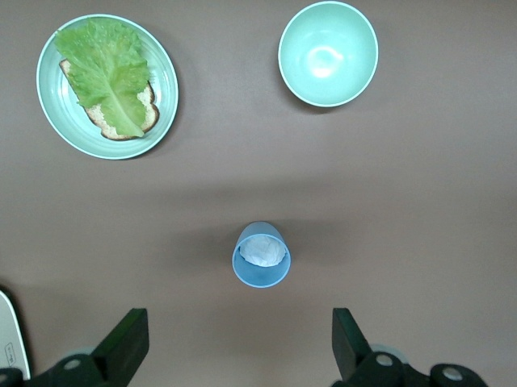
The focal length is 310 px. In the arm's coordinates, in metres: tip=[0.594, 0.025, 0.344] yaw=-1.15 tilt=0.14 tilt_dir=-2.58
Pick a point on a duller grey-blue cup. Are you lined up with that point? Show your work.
Duller grey-blue cup: at (261, 256)
Going straight down, the gripper lands at: (249, 186)
Offset right in the image ~ 0.015 m
Offset up in the image ~ -0.101 m
Image right, in the arm's axes = (cos(yaw), sin(yaw)) = (cos(-1.15), sin(-1.15)) = (0.408, -0.913)
Image up, in the arm's axes = (-sin(yaw), cos(yaw)) = (0.913, 0.408)
Move = offset right * image right + offset up * image up = 0.015 * (0.408, -0.913) + (-0.101) * (0.913, 0.408) = (-0.086, -0.055) m
Goal = tip + move = (0.594, 0.025) + (-0.086, -0.055) = (0.508, -0.030) m
Length of the move = sqrt((-0.086)**2 + (-0.055)**2) = 0.102 m
Lined up (within 0.02 m)? 0.102 >= 0.02, so no
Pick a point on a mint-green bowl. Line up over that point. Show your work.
Mint-green bowl: at (328, 54)
Going straight down, the gripper lands at: (249, 186)
Offset right in the image ~ 0.123 m
Offset up in the image ~ 0.198 m
Image right, in the arm's axes = (cos(yaw), sin(yaw)) = (cos(-1.15), sin(-1.15)) = (0.408, -0.913)
Image up, in the arm's axes = (-sin(yaw), cos(yaw)) = (0.913, 0.408)
Move = offset right * image right + offset up * image up = 0.123 * (0.408, -0.913) + 0.198 * (0.913, 0.408) = (0.231, -0.032) m
Goal = tip + move = (0.594, 0.025) + (0.231, -0.032) = (0.825, -0.007) m
Length of the move = sqrt(0.231**2 + (-0.032)**2) = 0.233 m
Lined up to begin with (within 0.02 m)? 0.233 >= 0.02, so no
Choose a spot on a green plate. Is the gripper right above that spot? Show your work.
Green plate: at (165, 76)
Going straight down, the gripper lands at: (249, 186)
Offset right in the image ~ -0.120 m
Offset up in the image ~ 0.171 m
Image right, in the arm's axes = (cos(yaw), sin(yaw)) = (cos(-1.15), sin(-1.15)) = (0.408, -0.913)
Image up, in the arm's axes = (-sin(yaw), cos(yaw)) = (0.913, 0.408)
Move = offset right * image right + offset up * image up = -0.120 * (0.408, -0.913) + 0.171 * (0.913, 0.408) = (0.107, 0.179) m
Goal = tip + move = (0.594, 0.025) + (0.107, 0.179) = (0.701, 0.204) m
Length of the move = sqrt(0.107**2 + 0.179**2) = 0.209 m
Lined up (within 0.02 m)? 0.209 >= 0.02, so no
